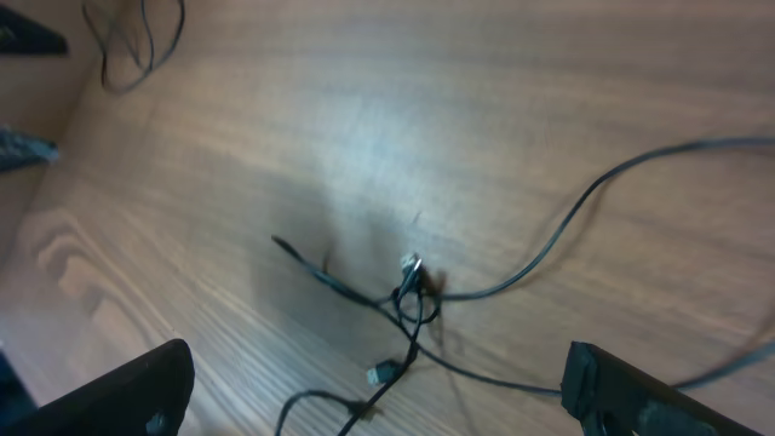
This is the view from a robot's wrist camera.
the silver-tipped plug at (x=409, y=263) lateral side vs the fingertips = Right
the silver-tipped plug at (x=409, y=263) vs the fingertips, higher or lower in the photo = Higher
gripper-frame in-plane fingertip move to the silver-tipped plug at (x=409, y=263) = Right 20 mm / down 99 mm
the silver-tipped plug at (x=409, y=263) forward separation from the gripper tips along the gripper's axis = 209 mm
